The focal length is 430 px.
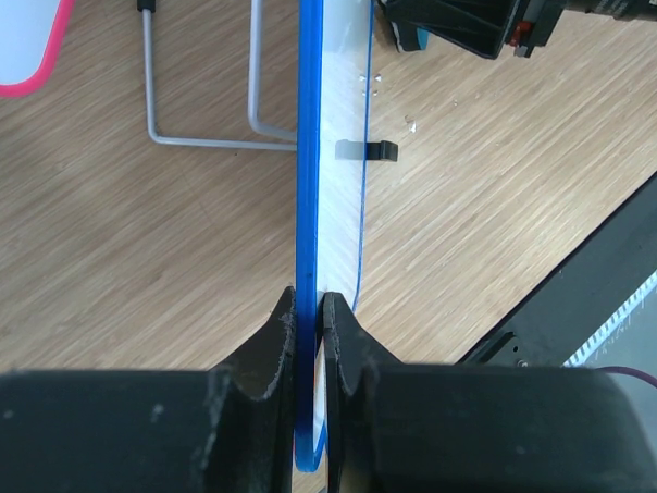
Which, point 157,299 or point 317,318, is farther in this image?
point 157,299

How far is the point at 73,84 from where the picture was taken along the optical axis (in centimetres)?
25.1

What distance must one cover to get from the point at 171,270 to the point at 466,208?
25.7cm

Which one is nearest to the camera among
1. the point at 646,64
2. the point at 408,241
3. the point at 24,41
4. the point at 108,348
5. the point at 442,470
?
the point at 442,470

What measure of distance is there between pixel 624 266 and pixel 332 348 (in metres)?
0.53

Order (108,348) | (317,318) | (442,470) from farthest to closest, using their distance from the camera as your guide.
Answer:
(108,348), (317,318), (442,470)

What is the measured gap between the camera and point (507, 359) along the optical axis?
1.418 feet

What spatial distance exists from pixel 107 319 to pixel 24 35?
17.1 centimetres

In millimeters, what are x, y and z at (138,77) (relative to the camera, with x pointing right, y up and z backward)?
(-119, 106, -264)

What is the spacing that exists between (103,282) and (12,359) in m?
0.07

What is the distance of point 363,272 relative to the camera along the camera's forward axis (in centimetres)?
35.7

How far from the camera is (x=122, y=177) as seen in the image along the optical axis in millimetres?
271

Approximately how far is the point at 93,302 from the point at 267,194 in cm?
13.7

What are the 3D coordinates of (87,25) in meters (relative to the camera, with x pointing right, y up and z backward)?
(-0.143, 0.131, -0.248)

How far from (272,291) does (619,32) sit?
426 millimetres

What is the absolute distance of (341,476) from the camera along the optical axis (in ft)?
0.21

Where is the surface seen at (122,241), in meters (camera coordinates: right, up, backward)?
(-0.135, 0.004, -0.278)

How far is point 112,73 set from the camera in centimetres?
25.8

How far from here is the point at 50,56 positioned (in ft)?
0.73

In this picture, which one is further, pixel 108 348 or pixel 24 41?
pixel 108 348

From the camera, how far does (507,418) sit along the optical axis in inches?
1.26

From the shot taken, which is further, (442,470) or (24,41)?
(24,41)

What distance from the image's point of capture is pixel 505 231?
1.357 feet
